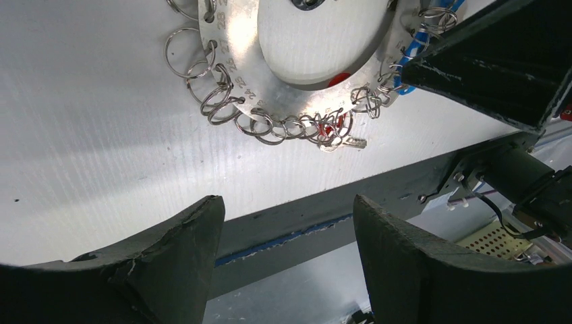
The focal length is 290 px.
Looking at this photo, what's the depth of the spot at [440, 133]? (in cm) Answer: 30.5 centimetres
Where along the depth axis is the spot at [464, 196], counting from the camera? (in cm) Answer: 48.6 centimetres
which one is more distant the spot at [123, 264] or the spot at [229, 44] Answer: the spot at [229, 44]
Distance from camera to the spot at [191, 28]: does it exceed 20 centimetres? Answer yes or no. Answer: no
What distance is the spot at [286, 185] from the camera at? (in cm) Answer: 23.9 centimetres
Give me the depth of the spot at [306, 196]. (in cm) Answer: 26.4 centimetres
Using depth, how far is the spot at [123, 264] from the spot at [286, 185]? (in cm) Answer: 17.9 centimetres
What's the spatial distance between the spot at [306, 196] and the spot at [191, 28]? (in cm) Answer: 17.2 centimetres
